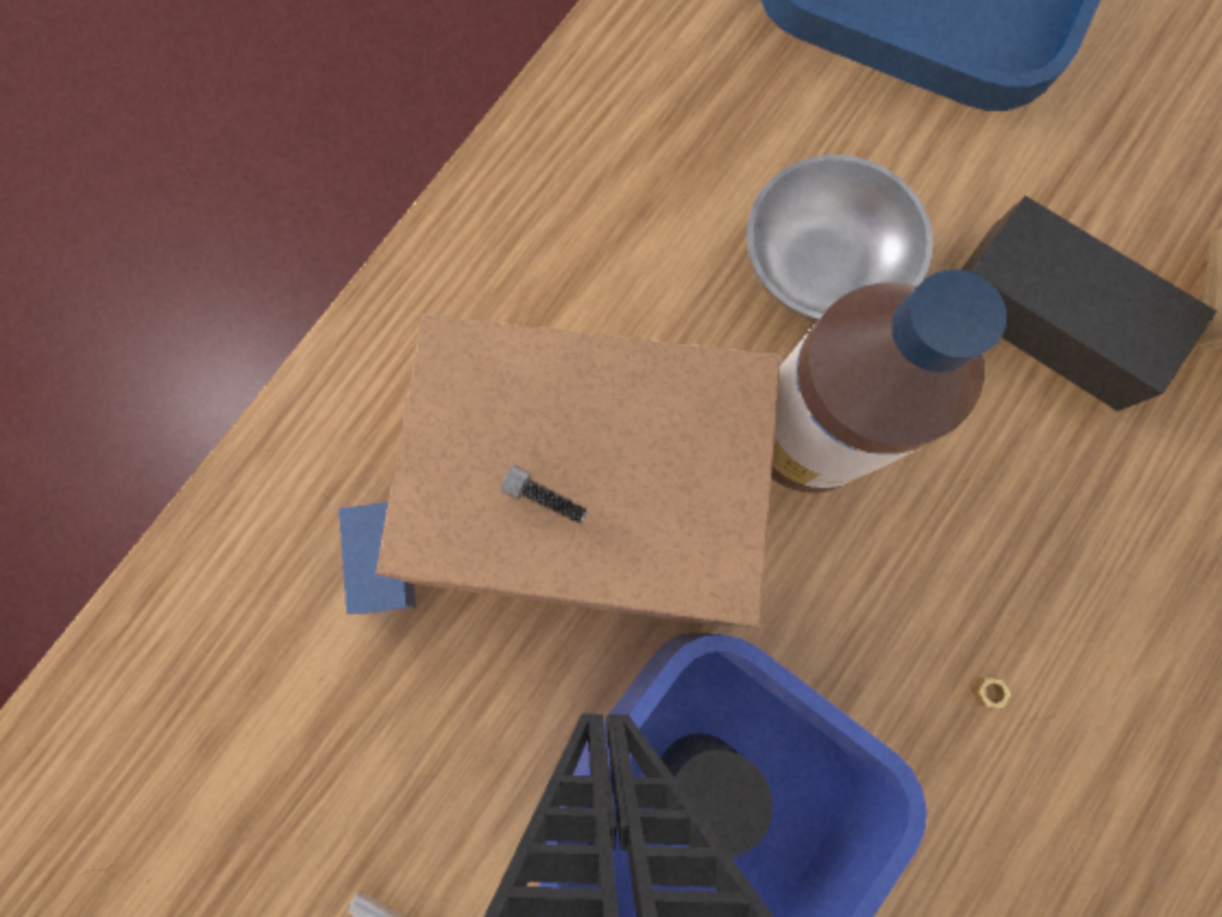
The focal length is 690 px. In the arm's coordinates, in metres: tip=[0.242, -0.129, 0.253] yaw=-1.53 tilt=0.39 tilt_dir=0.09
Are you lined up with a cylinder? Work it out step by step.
Cylinder: pixel (722, 789)
Spot straight below the gripper: (588, 675)
Offset right in the image ≈ 0.054 m
Offset up in the image ≈ -0.040 m
Image right, in the arm's axes = (cos(yaw), sin(yaw)) = (cos(-1.53), sin(-1.53)) = (0.041, -0.999)
Image up, in the arm's axes = (-sin(yaw), cos(yaw)) = (0.999, 0.041)
Move = offset right · image right + offset up · image up = 0.054 · (0.041, -0.999) + (-0.040) · (0.999, 0.041) = (-0.038, -0.056) m
Goal = tip + move = (0.242, -0.129) + (-0.038, -0.056) = (0.204, -0.185) m
Length of the move = √((-0.038)² + (-0.056)²) = 0.068 m
Lined up (within 0.02 m)? 0.068 ≥ 0.02, so no
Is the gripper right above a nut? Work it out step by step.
Nut: pixel (1000, 693)
Spot straight below the gripper: (588, 675)
Offset right in the image ≈ 0.195 m
Offset up in the image ≈ -0.004 m
Image right, in the arm's axes = (cos(yaw), sin(yaw)) = (cos(-1.53), sin(-1.53)) = (0.041, -0.999)
Image up, in the arm's axes = (-sin(yaw), cos(yaw)) = (0.999, 0.041)
Move = offset right · image right + offset up · image up = 0.195 · (0.041, -0.999) + (-0.004) · (0.999, 0.041) = (0.004, -0.195) m
Goal = tip + move = (0.242, -0.129) + (0.004, -0.195) = (0.246, -0.324) m
Length of the move = √(0.004² + (-0.195)²) = 0.195 m
Lined up (within 0.02 m)? 0.195 ≥ 0.02, so no
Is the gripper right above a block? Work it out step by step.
Block: pixel (362, 563)
Spot straight below the gripper: (588, 675)
Offset right in the image ≈ -0.108 m
Offset up in the image ≈ 0.051 m
Image right, in the arm's axes = (cos(yaw), sin(yaw)) = (cos(-1.53), sin(-1.53)) = (0.041, -0.999)
Image up, in the arm's axes = (-sin(yaw), cos(yaw)) = (0.999, 0.041)
Move = offset right · image right + offset up · image up = -0.108 · (0.041, -0.999) + 0.051 · (0.999, 0.041) = (0.047, 0.110) m
Goal = tip + move = (0.242, -0.129) + (0.047, 0.110) = (0.289, -0.019) m
Length of the move = √(0.047² + 0.110²) = 0.120 m
Lined up (within 0.02 m)? 0.120 ≥ 0.02, so no
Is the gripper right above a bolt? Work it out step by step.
Bolt: pixel (541, 495)
Spot straight below the gripper: (588, 675)
Offset right in the image ≈ -0.020 m
Offset up in the image ≈ 0.074 m
Image right, in the arm's axes = (cos(yaw), sin(yaw)) = (cos(-1.53), sin(-1.53)) = (0.041, -0.999)
Image up, in the arm's axes = (-sin(yaw), cos(yaw)) = (0.999, 0.041)
Move = offset right · image right + offset up · image up = -0.020 · (0.041, -0.999) + 0.074 · (0.999, 0.041) = (0.073, 0.023) m
Goal = tip + move = (0.242, -0.129) + (0.073, 0.023) = (0.315, -0.106) m
Length of the move = √(0.073² + 0.023²) = 0.077 m
Lined up (within 0.02 m)? 0.077 ≥ 0.02, so no
